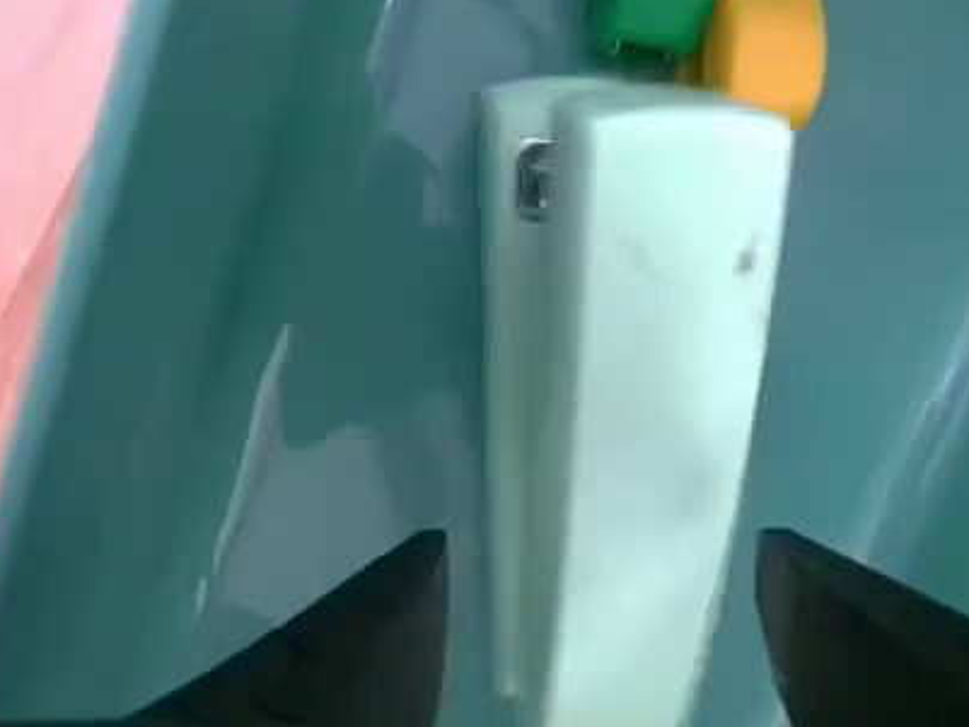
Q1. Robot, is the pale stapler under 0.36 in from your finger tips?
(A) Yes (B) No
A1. B

